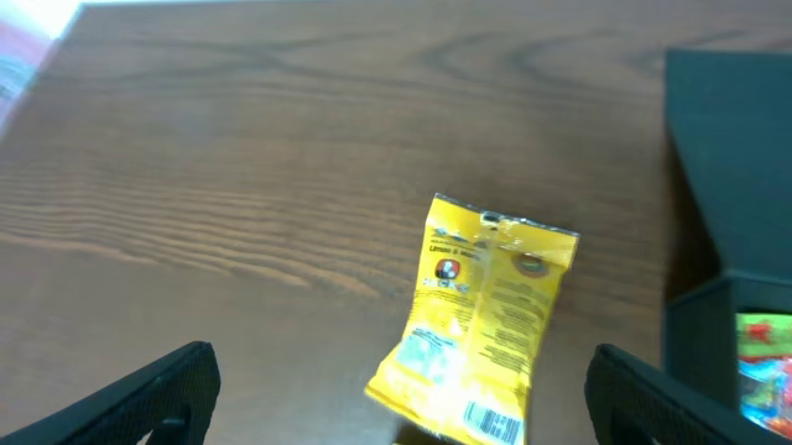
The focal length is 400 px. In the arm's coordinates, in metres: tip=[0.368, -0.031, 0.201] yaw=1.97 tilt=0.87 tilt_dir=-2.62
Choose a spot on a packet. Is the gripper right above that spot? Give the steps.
Packet: at (452, 378)
Where the gripper would land: (438, 383)
Error right in the image: about 0.008 m
Error up in the image: about 0.002 m
Image right, in the arm's axes = (cos(yaw), sin(yaw)) = (cos(1.97), sin(1.97)) = (-0.389, 0.921)
Image up, in the arm's axes = (-sin(yaw), cos(yaw)) = (-0.921, -0.389)
Move = error right * image right + error up * image up = 0.008 * (-0.389, 0.921) + 0.002 * (-0.921, -0.389) = (-0.005, 0.007) m
New position = tip + move = (0.368, -0.031) + (-0.005, 0.007) = (0.363, -0.024) m
Length of the move = sqrt((-0.005)^2 + 0.007^2) = 0.009 m
Lined up (within 0.02 m)? 0.009 < 0.02, so yes
